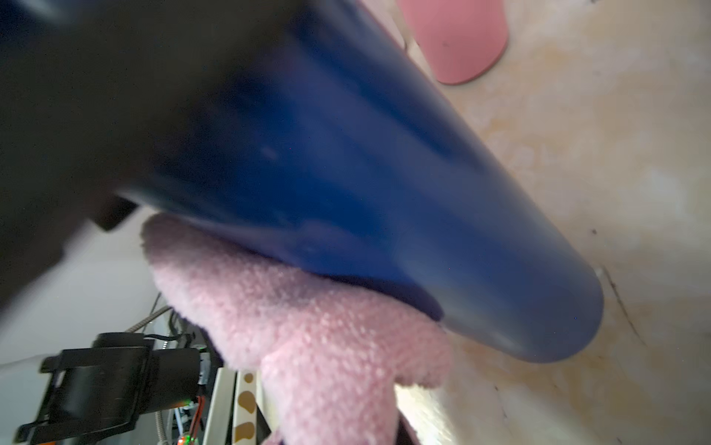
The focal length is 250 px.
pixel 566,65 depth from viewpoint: 17.7 cm
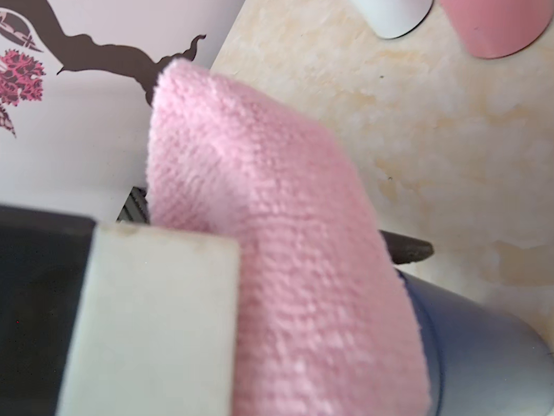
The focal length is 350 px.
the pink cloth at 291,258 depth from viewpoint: 5.6 cm
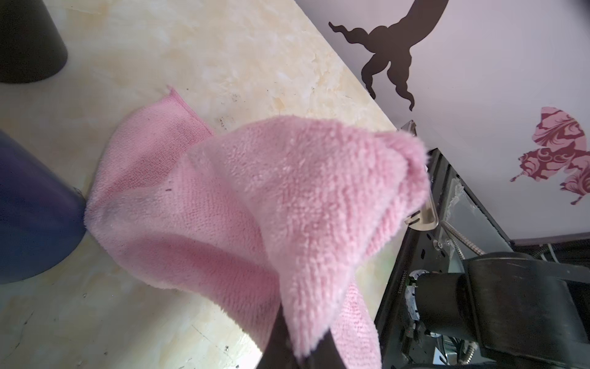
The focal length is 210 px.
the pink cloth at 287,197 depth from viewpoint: 6.5 cm
